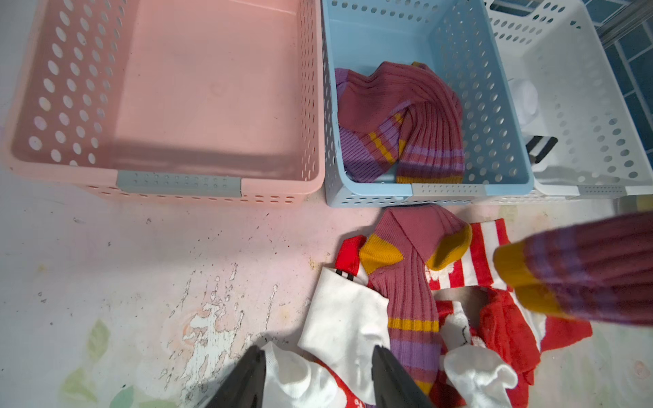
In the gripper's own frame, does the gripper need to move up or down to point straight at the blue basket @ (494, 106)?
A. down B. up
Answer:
B
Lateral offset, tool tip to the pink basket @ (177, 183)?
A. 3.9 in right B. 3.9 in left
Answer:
B
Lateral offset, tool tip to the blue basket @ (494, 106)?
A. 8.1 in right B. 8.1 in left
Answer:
A
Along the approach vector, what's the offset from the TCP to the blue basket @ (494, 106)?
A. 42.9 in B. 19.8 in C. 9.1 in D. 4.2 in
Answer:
C
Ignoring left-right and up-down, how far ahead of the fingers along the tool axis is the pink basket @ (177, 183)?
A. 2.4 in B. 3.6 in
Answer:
B
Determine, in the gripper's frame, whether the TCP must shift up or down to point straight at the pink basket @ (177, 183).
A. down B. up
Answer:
B
